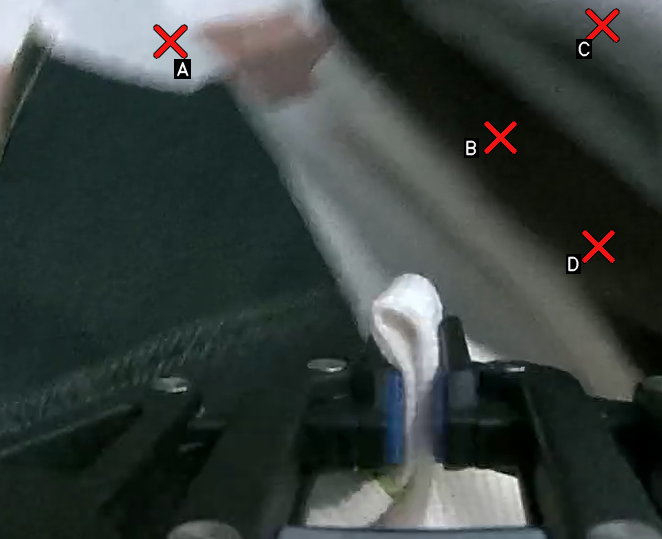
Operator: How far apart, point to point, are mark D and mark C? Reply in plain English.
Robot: Going straight from mark D to mark C covers 7.2 centimeters.
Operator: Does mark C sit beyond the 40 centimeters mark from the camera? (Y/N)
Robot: N.
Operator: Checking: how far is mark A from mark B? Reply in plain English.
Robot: A string stretched from mark A to mark B would measure 20.7 centimeters.
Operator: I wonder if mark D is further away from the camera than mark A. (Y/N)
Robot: N.
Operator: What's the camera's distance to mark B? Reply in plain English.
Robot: In camera coordinates, mark B has a depth of 24.6 centimeters.
